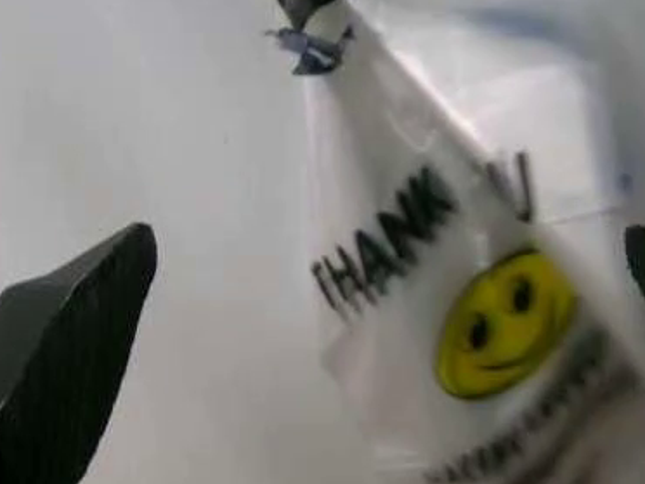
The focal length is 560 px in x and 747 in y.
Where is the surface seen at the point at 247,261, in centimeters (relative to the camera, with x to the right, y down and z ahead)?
(-6.5, 1.2, 48.4)

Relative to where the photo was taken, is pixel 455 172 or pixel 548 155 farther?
pixel 455 172

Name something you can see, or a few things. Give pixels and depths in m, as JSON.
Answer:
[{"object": "garbage bag", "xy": [474, 384], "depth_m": 0.389}]

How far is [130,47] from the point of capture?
1.458 ft

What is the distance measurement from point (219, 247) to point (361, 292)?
151mm

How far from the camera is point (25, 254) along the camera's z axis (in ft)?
2.013

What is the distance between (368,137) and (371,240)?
52mm

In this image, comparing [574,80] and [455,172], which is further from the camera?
[455,172]

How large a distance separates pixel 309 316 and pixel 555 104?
260mm

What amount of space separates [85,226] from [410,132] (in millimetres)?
348

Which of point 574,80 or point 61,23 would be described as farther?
point 61,23

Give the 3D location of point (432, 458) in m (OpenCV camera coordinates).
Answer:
(0.082, 0.121, 0.423)

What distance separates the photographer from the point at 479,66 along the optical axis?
29.5 centimetres

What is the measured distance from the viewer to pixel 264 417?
55.9cm

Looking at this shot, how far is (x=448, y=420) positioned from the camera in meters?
0.402

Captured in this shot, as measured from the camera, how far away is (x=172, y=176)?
481 millimetres

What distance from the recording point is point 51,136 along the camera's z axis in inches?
20.56

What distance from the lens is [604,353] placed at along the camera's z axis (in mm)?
376
